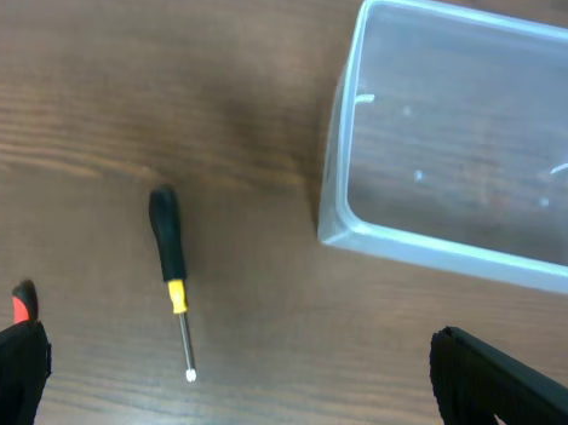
1. distance from camera to the container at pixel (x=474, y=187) in inches? Roughly is fine. Digits only.
14
2. tcp to the screwdriver along the approach axis, how far
Measure in inches. Roughly is fine. Digits only.
8
3. hmm, the container... left of my hand or right?
right
